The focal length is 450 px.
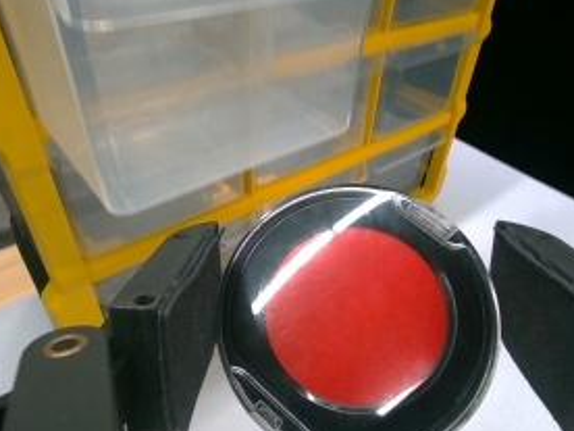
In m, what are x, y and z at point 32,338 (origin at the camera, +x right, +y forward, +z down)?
(-0.204, 0.368, 0.099)

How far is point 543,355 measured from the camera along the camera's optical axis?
79mm

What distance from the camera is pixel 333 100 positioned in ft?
0.685

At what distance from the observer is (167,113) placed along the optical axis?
15.9 cm

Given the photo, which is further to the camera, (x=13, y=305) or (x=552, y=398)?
(x=13, y=305)

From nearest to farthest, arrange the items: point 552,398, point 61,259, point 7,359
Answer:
point 552,398 < point 61,259 < point 7,359

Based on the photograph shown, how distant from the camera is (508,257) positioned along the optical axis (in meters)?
0.089

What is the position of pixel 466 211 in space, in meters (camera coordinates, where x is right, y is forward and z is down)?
(0.212, 0.521, -0.005)

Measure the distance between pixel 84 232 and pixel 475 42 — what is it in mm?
365

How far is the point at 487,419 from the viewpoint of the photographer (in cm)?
32.6

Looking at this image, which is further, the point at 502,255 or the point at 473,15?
the point at 473,15

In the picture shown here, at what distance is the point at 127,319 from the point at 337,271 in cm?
3.8

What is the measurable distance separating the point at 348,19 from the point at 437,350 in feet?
0.505

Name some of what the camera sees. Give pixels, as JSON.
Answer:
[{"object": "clear lid", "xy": [356, 321]}]

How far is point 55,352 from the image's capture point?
0.215 feet

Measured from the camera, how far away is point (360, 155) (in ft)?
1.270

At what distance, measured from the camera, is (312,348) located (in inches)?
3.11

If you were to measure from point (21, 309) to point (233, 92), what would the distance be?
0.323m
